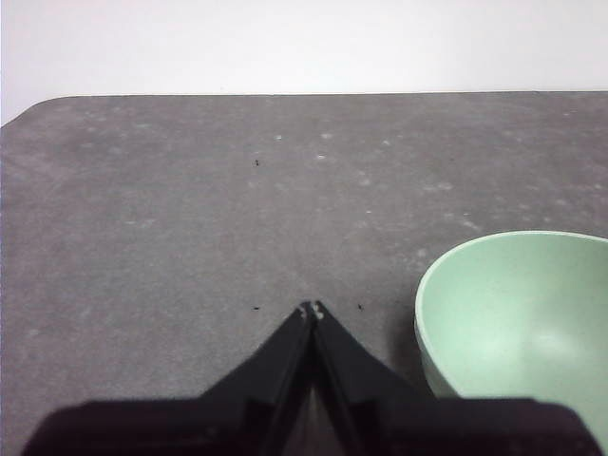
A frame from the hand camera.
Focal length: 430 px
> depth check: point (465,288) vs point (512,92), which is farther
point (512,92)
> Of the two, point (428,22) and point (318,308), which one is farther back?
point (428,22)
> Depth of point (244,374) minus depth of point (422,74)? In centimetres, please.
-69.2 centimetres
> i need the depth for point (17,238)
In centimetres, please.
37.2 centimetres
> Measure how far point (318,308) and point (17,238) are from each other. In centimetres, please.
35.3 centimetres
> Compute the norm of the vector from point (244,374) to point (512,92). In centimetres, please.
85.5 centimetres
